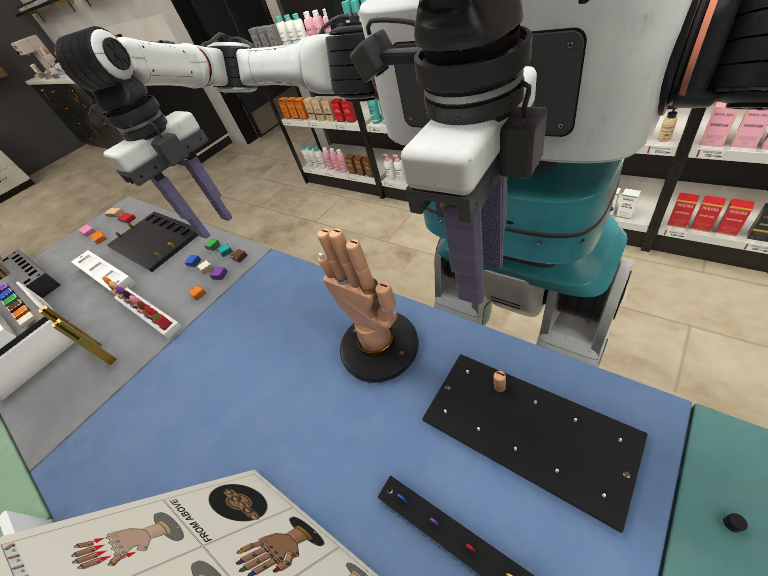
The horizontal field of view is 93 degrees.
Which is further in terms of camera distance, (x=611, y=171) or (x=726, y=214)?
(x=726, y=214)

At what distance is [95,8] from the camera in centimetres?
356.7

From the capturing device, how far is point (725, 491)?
0.392 meters

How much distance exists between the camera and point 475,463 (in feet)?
1.534

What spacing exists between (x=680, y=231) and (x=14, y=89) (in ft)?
22.760

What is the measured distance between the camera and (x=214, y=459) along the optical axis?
1.828ft

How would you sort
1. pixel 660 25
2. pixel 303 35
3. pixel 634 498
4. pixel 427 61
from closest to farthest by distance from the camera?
pixel 427 61 < pixel 660 25 < pixel 634 498 < pixel 303 35

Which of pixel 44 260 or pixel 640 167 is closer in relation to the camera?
pixel 44 260

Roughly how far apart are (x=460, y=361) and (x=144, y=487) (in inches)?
20.47

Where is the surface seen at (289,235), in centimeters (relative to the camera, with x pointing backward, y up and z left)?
(-244.1, 35.3, 63.6)

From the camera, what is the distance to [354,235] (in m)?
2.270

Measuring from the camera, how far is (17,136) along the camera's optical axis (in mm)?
4653

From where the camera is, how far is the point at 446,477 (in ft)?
1.525

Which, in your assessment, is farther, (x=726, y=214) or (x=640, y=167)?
(x=640, y=167)

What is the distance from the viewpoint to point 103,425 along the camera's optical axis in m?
0.652

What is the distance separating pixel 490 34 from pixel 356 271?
0.990 ft

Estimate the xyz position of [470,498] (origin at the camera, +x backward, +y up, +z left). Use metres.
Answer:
(-0.443, -0.257, -0.106)

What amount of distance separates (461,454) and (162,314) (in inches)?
27.17

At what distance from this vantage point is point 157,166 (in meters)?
0.528

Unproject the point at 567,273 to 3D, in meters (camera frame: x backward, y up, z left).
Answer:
(-0.631, 0.025, -0.319)

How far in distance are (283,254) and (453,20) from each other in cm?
73.6

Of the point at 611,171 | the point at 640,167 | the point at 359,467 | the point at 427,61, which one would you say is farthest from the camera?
the point at 640,167

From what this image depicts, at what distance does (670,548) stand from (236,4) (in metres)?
4.250
